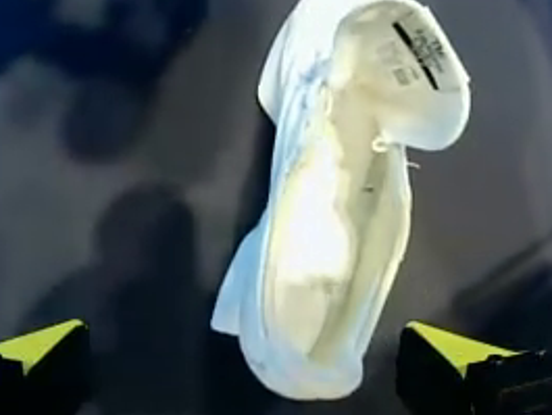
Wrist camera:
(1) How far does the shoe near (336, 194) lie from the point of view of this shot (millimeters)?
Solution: approximately 293 mm
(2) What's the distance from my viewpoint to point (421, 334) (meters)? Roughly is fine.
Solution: approximately 0.10 m
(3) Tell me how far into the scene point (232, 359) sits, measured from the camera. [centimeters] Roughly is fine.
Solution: approximately 30 cm
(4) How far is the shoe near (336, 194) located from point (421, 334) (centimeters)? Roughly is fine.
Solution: approximately 20 cm
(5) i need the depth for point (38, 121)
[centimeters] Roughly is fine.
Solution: approximately 29 cm
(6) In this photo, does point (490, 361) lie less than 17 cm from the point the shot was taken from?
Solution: yep
